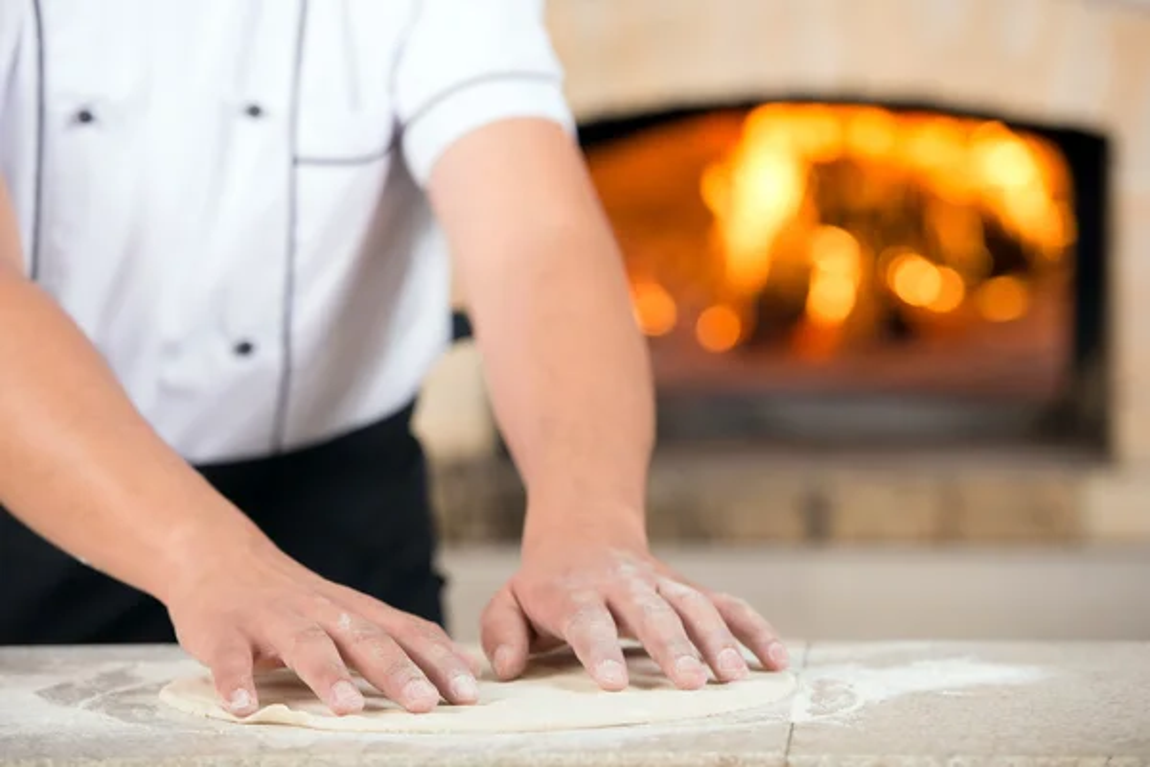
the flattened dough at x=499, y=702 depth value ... 1.53 metres
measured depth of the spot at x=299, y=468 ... 2.02 metres
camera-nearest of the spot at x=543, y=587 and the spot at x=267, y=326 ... the spot at x=543, y=587
